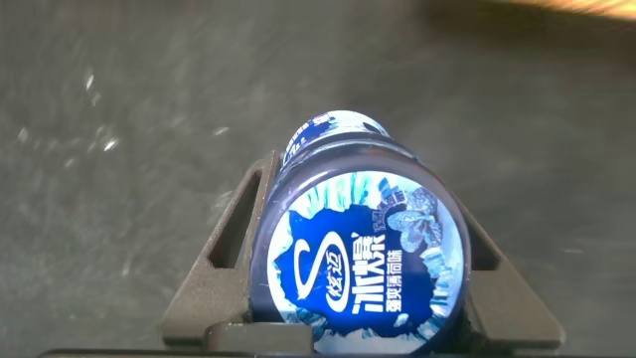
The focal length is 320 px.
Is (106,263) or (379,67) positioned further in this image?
(106,263)

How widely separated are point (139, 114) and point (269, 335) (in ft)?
0.529

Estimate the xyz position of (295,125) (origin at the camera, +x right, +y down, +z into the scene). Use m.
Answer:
(-0.012, -0.033, 0.187)

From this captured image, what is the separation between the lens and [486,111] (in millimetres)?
187

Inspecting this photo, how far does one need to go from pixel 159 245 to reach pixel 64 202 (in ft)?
0.206

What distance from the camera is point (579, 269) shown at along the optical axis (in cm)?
21.7

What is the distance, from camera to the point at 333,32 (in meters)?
0.171

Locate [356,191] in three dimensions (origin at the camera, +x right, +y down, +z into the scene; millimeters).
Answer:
(9, 2, 75)

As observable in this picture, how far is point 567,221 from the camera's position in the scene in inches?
8.21

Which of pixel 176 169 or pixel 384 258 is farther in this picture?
pixel 176 169

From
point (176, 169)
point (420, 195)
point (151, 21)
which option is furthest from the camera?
point (176, 169)

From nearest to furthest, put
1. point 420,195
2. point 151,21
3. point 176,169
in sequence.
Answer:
point 420,195 → point 151,21 → point 176,169

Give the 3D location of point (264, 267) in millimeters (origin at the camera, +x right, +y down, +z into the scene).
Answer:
(-12, 21, 79)

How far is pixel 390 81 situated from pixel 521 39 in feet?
0.243

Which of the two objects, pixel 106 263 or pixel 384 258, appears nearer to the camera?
pixel 384 258

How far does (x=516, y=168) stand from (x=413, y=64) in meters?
0.092

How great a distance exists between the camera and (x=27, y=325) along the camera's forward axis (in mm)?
228

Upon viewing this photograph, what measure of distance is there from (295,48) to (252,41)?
0.023m

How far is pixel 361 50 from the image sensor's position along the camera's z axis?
6.88 inches

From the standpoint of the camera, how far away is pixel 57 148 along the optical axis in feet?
0.618

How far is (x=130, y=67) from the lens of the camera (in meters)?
0.175

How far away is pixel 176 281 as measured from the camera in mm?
217

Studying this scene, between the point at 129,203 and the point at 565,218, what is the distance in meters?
0.279
